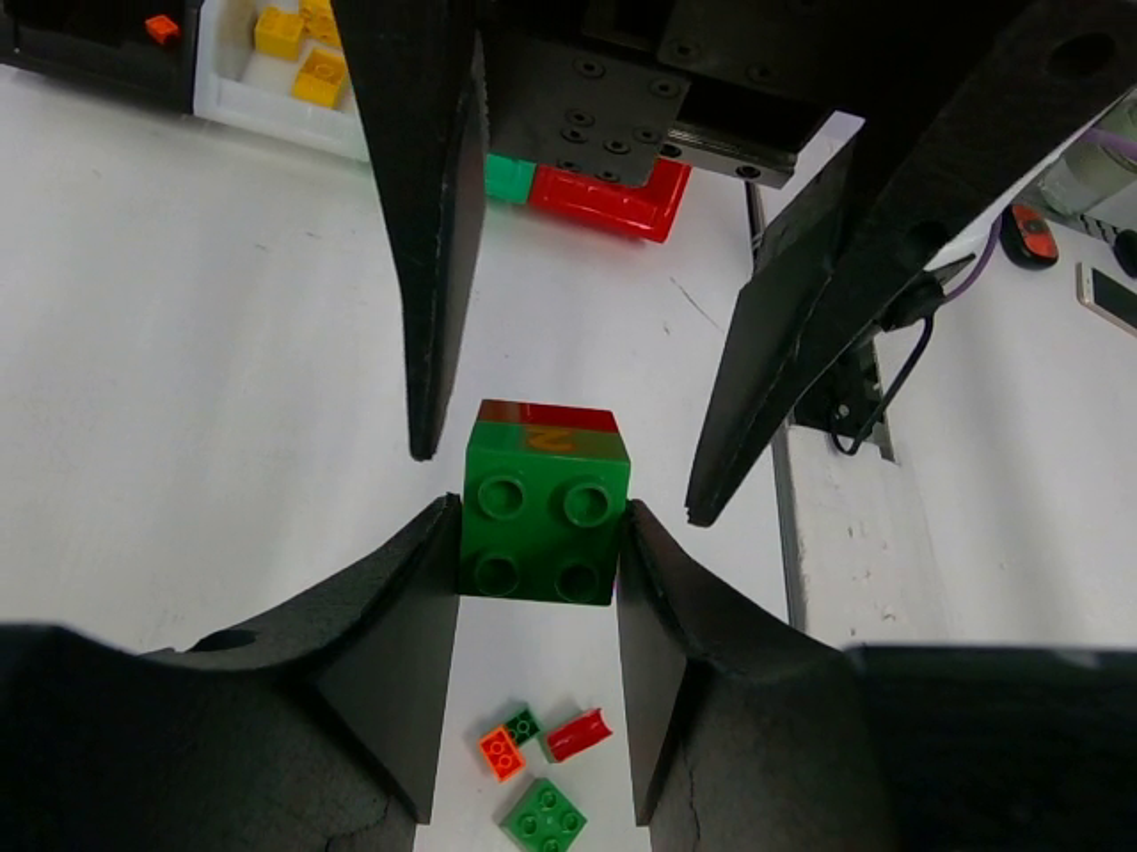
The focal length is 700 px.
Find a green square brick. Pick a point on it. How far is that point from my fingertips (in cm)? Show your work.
Where the fingertips would meet: at (538, 513), depth ~ 14.9 cm
Green square brick: at (546, 489), depth ~ 13.2 cm
Forward = object depth - fingertip depth = 13.2 - 14.9 = -1.7 cm
Right of the fingertips ~ 0.2 cm
Down from the fingertips ~ -0.7 cm
Straight-line distance = sqrt(forward**2 + right**2 + down**2) = sqrt((-1.7)**2 + 0.2**2 + (-0.7)**2) = 1.8 cm
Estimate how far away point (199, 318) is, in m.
0.439
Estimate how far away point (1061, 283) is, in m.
0.818
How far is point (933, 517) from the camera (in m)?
0.584
